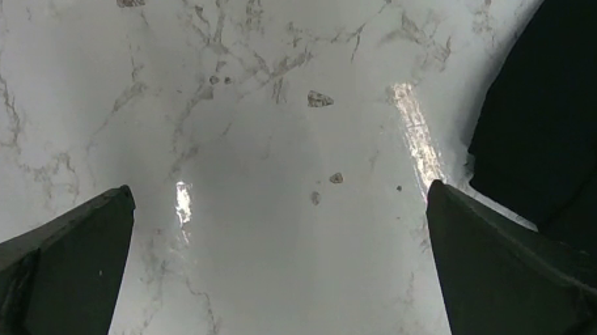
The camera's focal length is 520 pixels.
[request] State the lateral offset of the black cloth located at <583, 144> with respect to the gripper tips. (in millimetres) Just the number. Positive means right.
[reply] 130
[request] With 100 millimeters more along my pointing direction, would I still be short of the black cloth located at <583, 144>? Yes or no?
[reply] no
